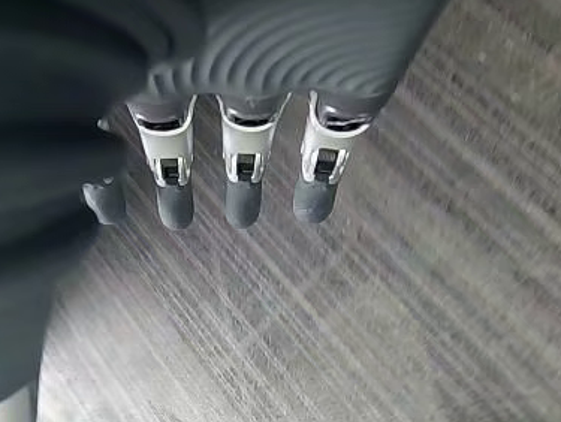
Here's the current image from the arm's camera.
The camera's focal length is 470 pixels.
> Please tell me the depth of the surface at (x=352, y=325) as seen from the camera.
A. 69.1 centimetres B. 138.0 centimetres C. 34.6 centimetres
A
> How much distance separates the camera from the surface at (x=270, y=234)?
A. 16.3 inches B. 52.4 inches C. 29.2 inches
C
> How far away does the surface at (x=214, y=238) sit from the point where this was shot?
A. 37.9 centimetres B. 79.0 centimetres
B
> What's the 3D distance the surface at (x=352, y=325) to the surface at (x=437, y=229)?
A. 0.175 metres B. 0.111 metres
A
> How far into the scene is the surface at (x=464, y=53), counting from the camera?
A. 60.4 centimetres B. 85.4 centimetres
A
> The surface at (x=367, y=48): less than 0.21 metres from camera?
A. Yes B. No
A
